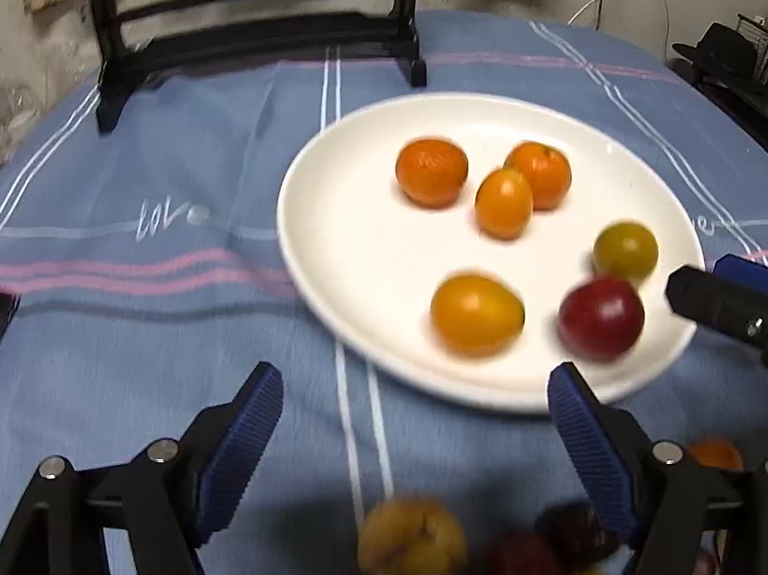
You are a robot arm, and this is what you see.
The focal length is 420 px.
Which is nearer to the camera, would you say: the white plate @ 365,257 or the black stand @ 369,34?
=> The white plate
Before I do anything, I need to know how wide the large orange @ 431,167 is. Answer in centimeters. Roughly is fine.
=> 4cm
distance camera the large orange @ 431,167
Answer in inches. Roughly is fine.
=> 10in
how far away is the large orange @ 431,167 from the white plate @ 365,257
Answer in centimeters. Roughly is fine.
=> 7cm
